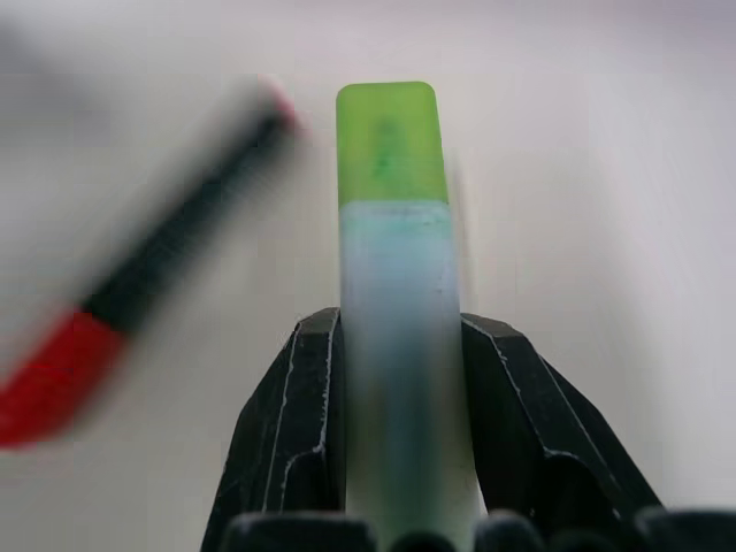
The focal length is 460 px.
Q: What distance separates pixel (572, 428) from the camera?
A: 6.1 centimeters.
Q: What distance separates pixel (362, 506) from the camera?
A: 7.8 centimeters.
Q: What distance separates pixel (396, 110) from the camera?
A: 10.4 centimeters.
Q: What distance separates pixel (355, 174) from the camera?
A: 9.8 centimeters.
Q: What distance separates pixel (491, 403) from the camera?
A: 7.2 centimeters.
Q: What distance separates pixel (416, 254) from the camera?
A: 9.0 centimeters.
